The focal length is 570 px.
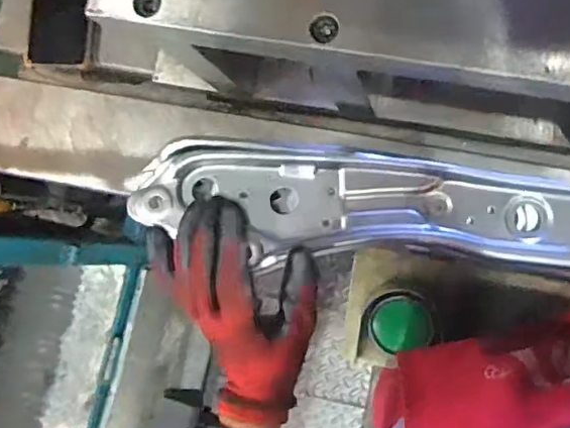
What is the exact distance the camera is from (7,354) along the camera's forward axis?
3.413ft

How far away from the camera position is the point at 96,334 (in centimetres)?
105.1

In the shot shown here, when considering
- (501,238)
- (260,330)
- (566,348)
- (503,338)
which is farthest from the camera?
(503,338)

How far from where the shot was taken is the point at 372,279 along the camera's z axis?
2.049 feet

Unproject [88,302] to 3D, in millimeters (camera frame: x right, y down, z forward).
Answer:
(-334, 153, 1062)

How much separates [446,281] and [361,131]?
0.19 metres

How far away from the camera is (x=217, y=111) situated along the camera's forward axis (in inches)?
26.39

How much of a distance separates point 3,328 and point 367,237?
2.542ft

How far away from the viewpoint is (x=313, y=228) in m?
0.52

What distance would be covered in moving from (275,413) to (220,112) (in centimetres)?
35.9

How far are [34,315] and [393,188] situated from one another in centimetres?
76.3

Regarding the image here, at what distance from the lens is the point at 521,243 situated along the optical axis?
0.49m

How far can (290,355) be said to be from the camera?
42.2 cm

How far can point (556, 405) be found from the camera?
25.6 centimetres

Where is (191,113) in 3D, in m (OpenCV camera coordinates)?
(-0.102, -0.113, 0.668)

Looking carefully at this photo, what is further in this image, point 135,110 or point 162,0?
point 135,110

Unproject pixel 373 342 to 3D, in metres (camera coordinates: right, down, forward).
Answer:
(0.096, 0.138, 0.607)

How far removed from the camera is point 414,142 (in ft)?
2.08

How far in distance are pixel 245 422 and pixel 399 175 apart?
248mm

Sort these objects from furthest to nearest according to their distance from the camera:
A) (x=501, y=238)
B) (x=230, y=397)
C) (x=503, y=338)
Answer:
(x=503, y=338) → (x=501, y=238) → (x=230, y=397)

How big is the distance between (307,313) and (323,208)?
140 millimetres

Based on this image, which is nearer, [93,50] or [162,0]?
[162,0]

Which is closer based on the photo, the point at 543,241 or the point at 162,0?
the point at 162,0
